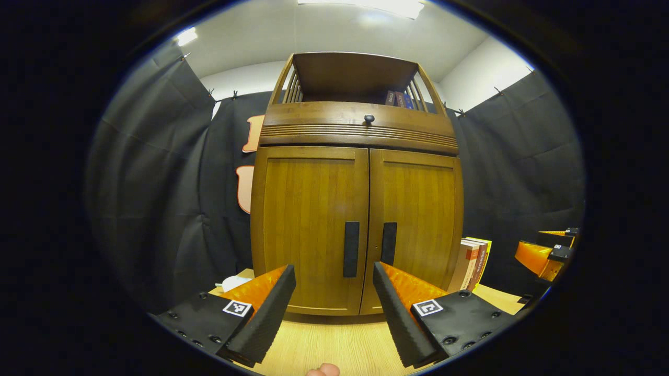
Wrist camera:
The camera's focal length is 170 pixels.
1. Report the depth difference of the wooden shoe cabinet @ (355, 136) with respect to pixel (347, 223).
2 inches
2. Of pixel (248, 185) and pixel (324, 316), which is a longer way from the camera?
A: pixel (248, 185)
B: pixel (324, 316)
A
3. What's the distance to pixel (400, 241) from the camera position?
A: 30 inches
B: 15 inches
B
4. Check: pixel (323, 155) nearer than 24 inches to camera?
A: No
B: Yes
B
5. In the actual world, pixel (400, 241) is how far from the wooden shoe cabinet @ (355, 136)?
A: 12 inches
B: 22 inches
A
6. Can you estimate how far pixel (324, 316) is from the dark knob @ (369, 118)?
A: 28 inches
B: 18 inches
A
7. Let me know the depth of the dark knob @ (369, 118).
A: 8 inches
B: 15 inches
B
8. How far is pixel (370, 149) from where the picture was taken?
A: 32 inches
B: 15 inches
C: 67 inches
B
